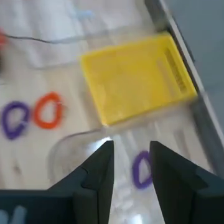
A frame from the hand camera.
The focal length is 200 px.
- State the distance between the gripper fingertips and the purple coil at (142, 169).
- 22.8 centimeters
